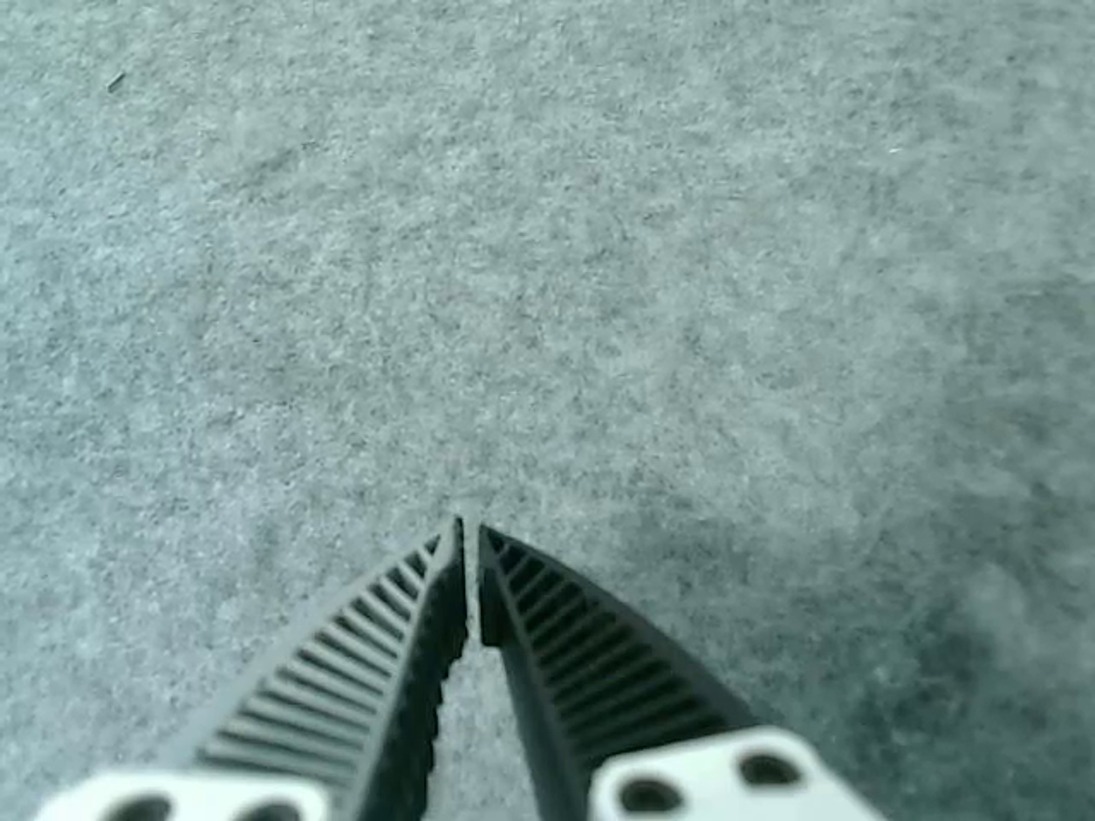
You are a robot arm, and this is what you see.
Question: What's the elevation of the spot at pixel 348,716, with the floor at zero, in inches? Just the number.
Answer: 3.3

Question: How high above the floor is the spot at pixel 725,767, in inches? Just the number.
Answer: 3.4

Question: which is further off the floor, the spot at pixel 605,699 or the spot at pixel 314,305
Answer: spot at pixel 605,699

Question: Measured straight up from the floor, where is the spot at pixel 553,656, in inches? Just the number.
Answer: 2.8

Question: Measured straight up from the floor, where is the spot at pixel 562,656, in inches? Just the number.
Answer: 2.8

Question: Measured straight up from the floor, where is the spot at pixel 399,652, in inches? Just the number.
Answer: 3.0

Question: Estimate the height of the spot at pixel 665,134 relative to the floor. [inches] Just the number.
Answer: 0.0

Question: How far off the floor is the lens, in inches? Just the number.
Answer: 6.7

